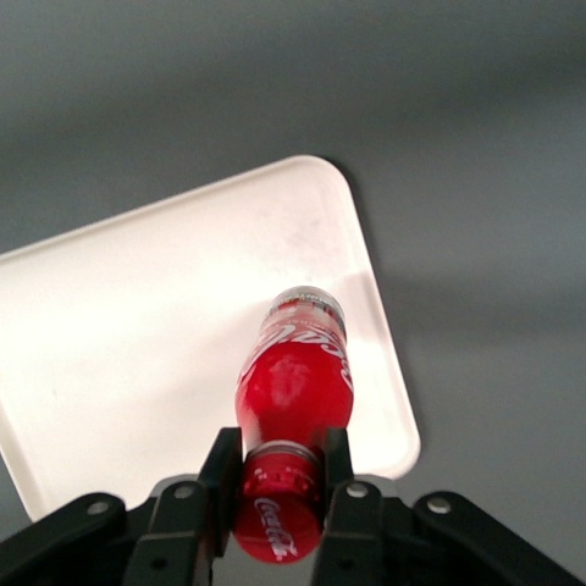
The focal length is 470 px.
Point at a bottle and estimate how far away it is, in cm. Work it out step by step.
Pixel: (293, 393)
Opposite edges: (238, 423), (345, 425)
Apparent size = sqrt((345 - 238)^2 + (425 - 423)^2) = 107 px
Real size ≈ 3.9 cm
Distance = focal length * real size / apparent size = 470 * 3.9 / 107 = 17.1 cm
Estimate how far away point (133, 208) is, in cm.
36.7
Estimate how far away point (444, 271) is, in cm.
34.7
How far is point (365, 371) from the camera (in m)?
0.37
